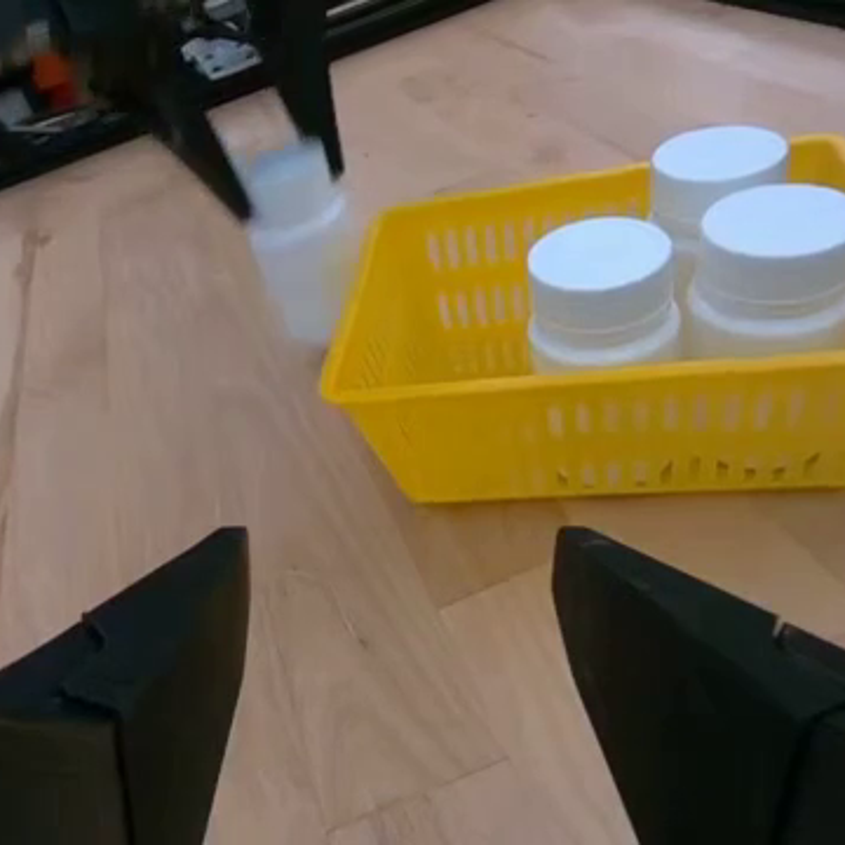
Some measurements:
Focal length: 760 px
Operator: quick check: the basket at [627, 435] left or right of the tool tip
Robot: Right for the basket at [627, 435].
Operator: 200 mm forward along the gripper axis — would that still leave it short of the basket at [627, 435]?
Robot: no
